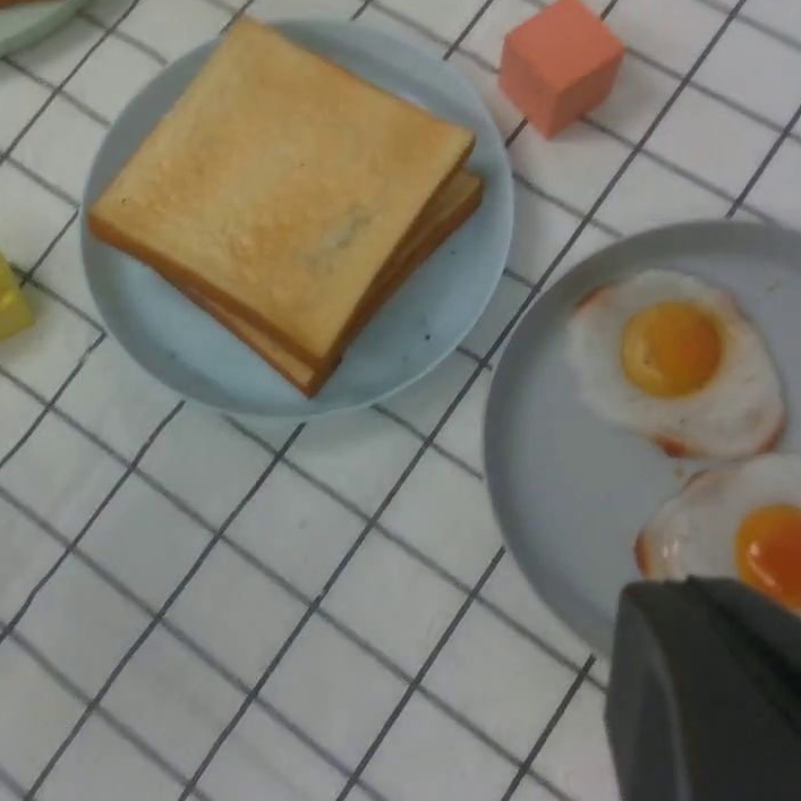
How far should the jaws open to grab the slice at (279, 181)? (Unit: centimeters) 11.3 cm wide.
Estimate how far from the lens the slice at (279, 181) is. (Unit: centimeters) It's 41.5 cm away.
